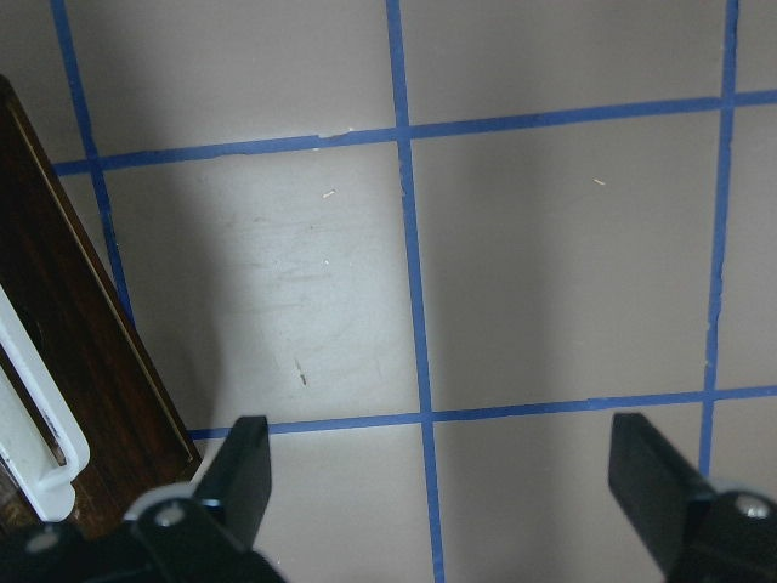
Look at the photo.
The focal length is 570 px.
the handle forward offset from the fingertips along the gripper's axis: 5 inches
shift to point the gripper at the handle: left by 8 inches, then down by 4 inches
